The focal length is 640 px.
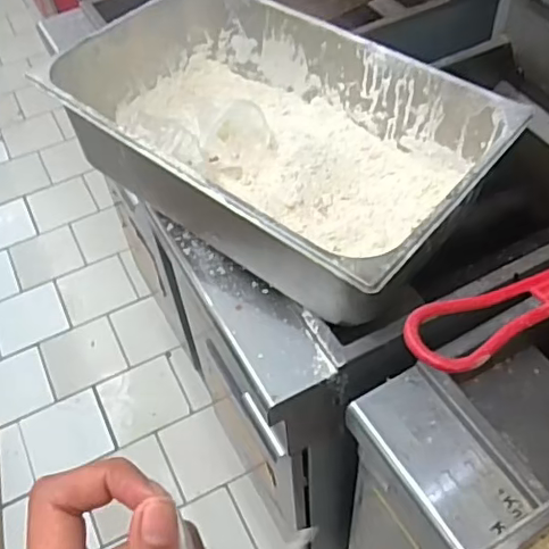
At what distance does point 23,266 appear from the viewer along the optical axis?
1.86 metres

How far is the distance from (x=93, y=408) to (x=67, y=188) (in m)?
0.75

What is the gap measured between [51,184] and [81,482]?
6.308 feet

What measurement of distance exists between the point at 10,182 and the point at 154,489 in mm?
1999

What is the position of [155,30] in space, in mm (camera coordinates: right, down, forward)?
(-162, -332, 879)

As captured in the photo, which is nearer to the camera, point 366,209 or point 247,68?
point 366,209

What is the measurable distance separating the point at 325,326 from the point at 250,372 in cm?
9.5

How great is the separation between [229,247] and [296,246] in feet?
0.54

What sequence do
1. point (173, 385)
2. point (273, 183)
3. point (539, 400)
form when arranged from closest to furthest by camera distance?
1. point (539, 400)
2. point (273, 183)
3. point (173, 385)

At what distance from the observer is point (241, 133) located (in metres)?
0.84

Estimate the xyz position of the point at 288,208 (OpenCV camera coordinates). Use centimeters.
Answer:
(1.7, -8.1, 78.8)

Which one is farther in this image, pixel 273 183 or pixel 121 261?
pixel 121 261

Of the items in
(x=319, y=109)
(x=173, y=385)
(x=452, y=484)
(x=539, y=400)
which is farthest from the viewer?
(x=173, y=385)

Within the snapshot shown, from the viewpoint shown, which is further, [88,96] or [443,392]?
[88,96]

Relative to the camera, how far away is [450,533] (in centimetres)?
57.6

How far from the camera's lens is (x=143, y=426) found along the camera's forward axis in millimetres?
1571

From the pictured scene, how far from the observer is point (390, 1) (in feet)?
3.90

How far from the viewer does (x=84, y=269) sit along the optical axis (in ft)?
5.98

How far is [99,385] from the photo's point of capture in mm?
1624

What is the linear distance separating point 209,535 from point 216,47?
103.9 cm

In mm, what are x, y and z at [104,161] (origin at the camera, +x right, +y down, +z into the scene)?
(-214, -141, 810)

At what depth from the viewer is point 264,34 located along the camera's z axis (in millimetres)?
881

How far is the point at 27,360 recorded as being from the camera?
1.66 m
